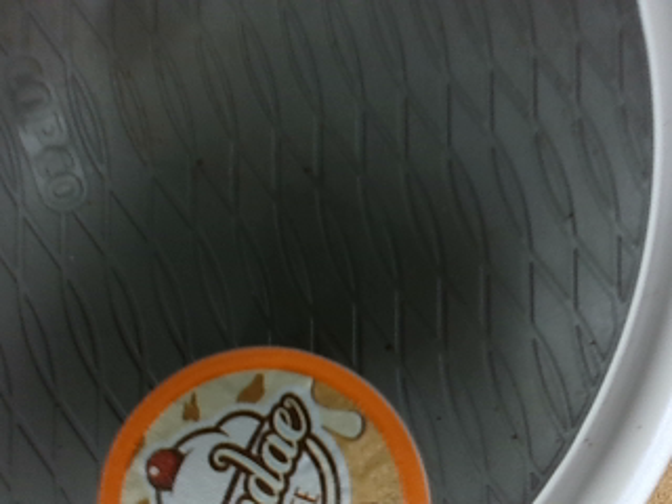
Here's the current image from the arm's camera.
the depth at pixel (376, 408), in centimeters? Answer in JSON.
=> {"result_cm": 9.8}
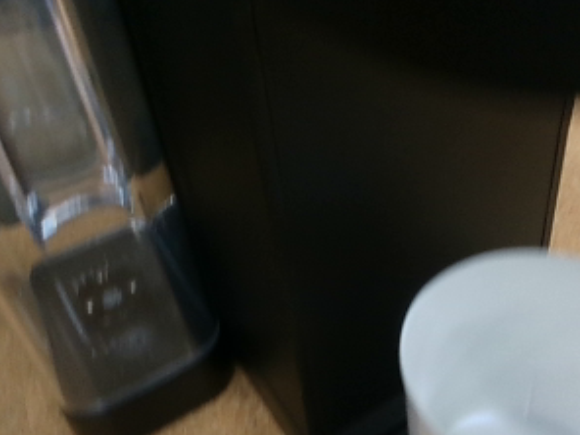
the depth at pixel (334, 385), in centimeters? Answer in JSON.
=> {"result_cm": 21.5}
